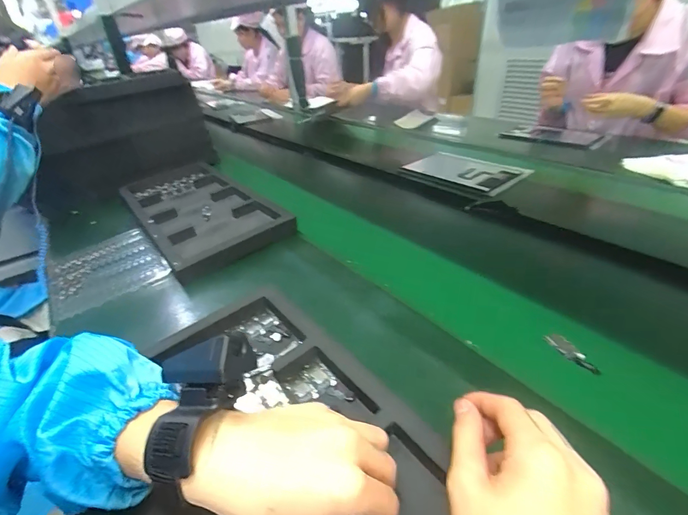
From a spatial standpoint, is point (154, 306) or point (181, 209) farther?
point (181, 209)

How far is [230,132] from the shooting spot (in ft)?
4.673

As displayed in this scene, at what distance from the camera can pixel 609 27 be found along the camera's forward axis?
0.748 m

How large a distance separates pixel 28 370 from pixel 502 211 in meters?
0.715

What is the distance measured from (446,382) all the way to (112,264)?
597 millimetres

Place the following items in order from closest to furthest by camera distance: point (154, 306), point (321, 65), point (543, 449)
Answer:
point (543, 449) < point (154, 306) < point (321, 65)

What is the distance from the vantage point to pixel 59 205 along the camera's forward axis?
2.636ft

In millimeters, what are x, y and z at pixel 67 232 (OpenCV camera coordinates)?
(-642, -59, 792)

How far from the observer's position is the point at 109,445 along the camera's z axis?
8.79 inches

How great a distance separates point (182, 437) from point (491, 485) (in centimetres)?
18.1

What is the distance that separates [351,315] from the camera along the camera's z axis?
0.462m

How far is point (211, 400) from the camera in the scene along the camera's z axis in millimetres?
230

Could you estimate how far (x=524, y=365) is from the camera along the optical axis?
1.333 ft

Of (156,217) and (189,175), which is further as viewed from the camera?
(189,175)

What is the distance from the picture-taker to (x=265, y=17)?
2.061 metres

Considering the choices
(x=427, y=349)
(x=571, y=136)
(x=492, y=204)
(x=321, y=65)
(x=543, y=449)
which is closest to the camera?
(x=543, y=449)

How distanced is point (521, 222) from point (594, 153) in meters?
0.521

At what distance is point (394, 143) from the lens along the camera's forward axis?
1.213 meters

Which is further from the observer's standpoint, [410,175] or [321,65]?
[321,65]

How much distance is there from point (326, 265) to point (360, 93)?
1.163 m

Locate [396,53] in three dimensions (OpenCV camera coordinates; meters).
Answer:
(0.232, -0.907, 1.546)

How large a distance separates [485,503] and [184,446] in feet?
0.573

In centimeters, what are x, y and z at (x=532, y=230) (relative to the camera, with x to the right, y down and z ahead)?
(34.6, -5.0, 64.9)
